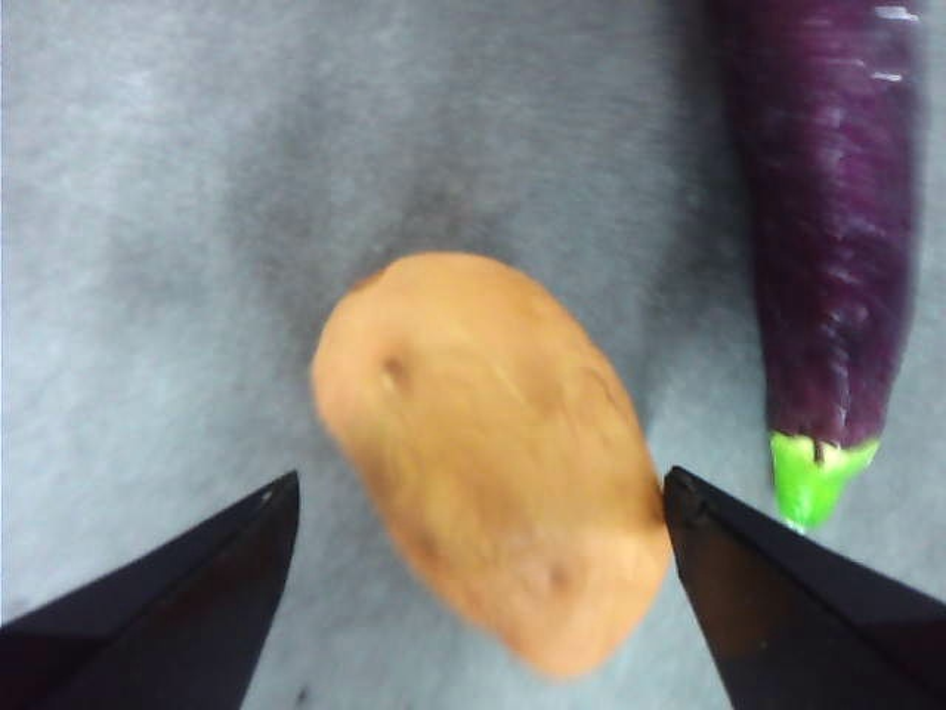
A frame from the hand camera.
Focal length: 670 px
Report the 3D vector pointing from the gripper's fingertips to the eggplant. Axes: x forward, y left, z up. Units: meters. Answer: (0.010, -0.071, 0.085)
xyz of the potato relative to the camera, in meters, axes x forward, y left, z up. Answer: (0.122, 0.000, -0.012)
